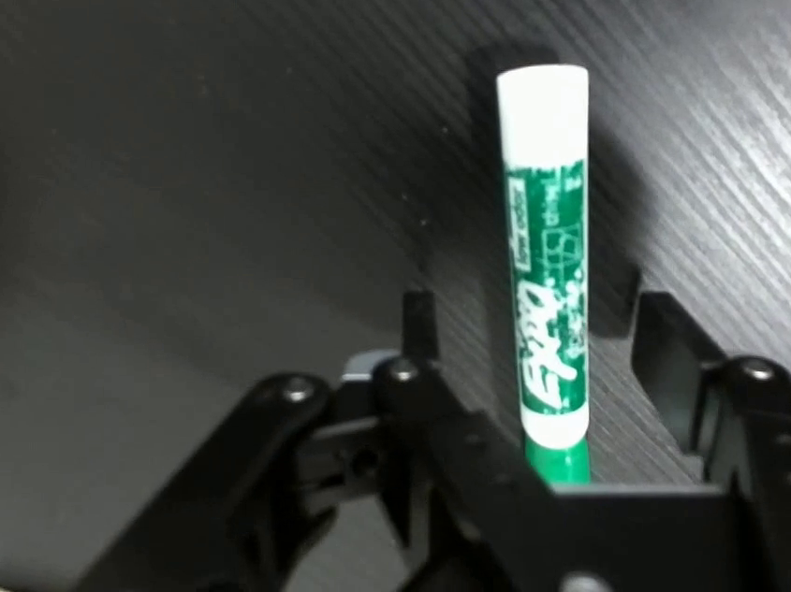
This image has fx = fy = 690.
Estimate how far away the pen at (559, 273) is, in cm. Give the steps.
Real span ≈ 1.6 cm
Edge pixels: (511, 274), (587, 273)
Apparent span = √((587 - 511)² + (274 - 273)²) = 76 px
Depth = focal length · real span / apparent span = 690 · 1.6 / 76 = 14.5 cm
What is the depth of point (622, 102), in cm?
15.2
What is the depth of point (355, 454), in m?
0.117
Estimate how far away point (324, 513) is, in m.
0.120
